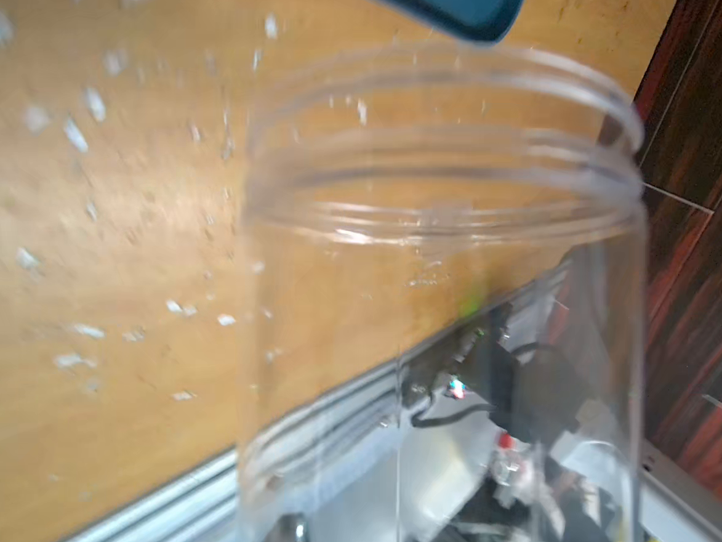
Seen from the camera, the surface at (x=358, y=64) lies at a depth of 221 millimeters.
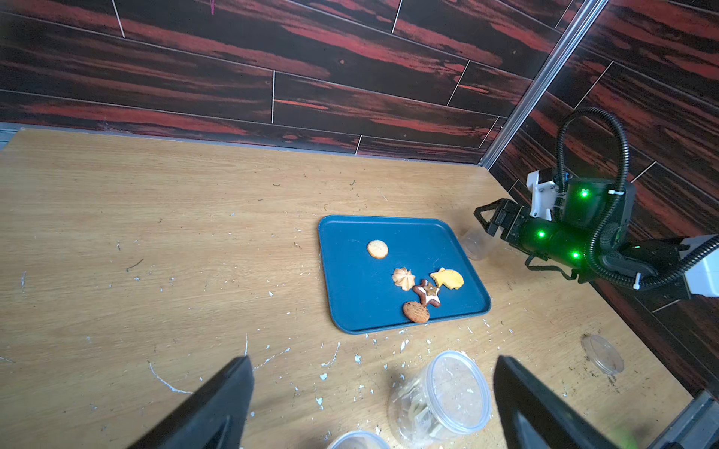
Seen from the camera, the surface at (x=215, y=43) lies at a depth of 428 millimeters.
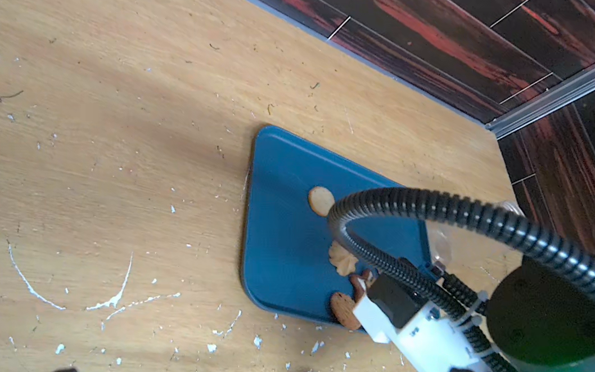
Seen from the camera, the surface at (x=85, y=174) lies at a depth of 334 millimeters.
